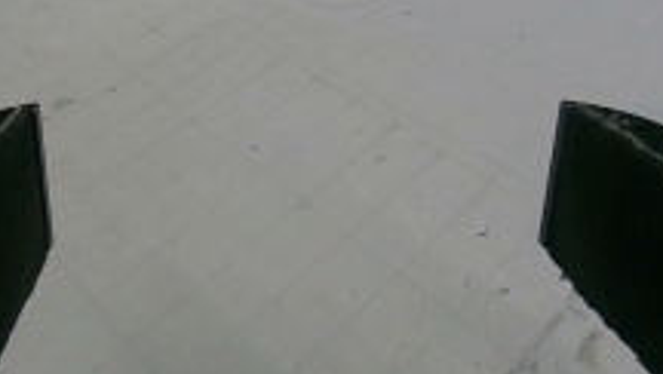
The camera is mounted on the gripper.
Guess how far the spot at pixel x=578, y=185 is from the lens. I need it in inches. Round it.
4in
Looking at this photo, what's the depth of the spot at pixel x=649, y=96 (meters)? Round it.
0.25m
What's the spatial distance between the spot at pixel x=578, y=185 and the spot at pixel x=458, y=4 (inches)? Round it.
8in
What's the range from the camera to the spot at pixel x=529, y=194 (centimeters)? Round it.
22cm
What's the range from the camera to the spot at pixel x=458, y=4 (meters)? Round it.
0.29m
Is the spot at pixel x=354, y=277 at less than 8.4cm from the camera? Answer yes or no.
No
